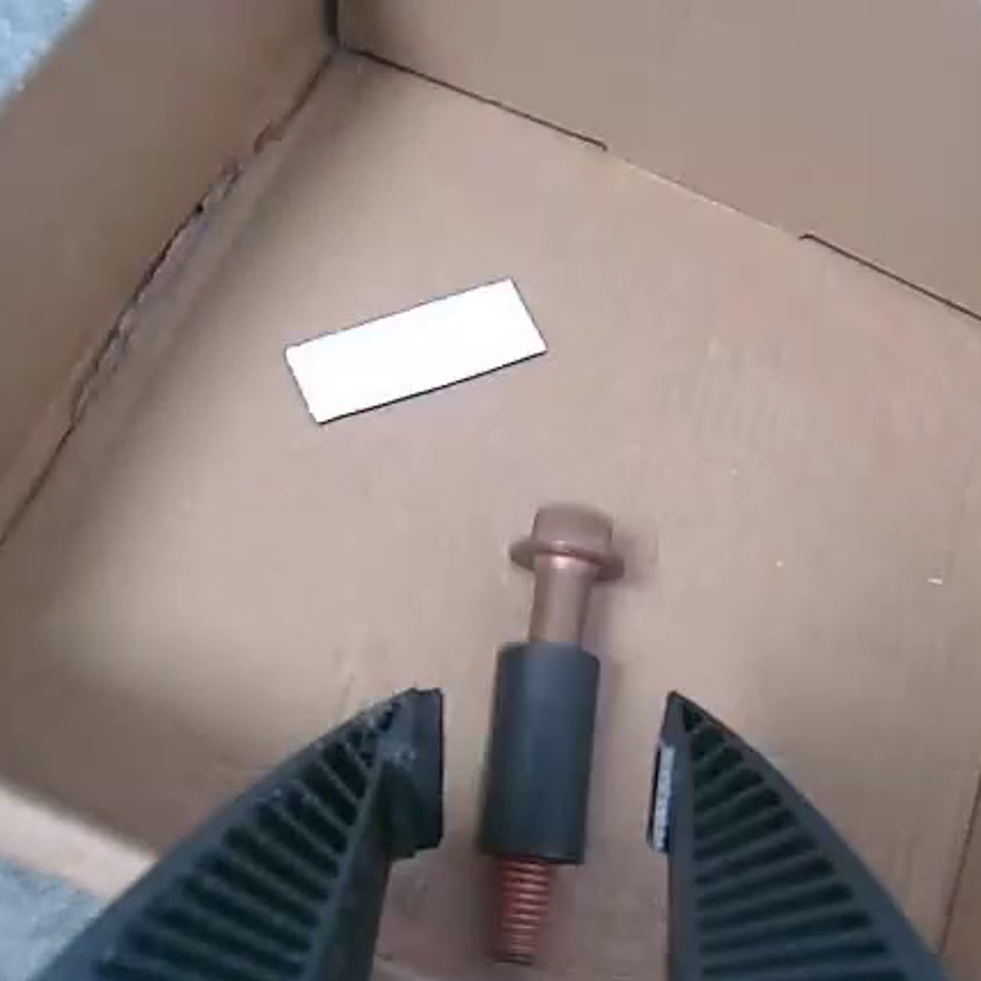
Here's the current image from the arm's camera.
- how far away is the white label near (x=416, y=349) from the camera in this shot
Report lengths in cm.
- I'd say 20.9 cm.
